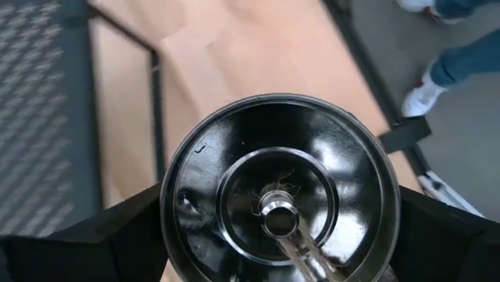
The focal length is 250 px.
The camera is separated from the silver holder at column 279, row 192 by 8.2 centimeters.
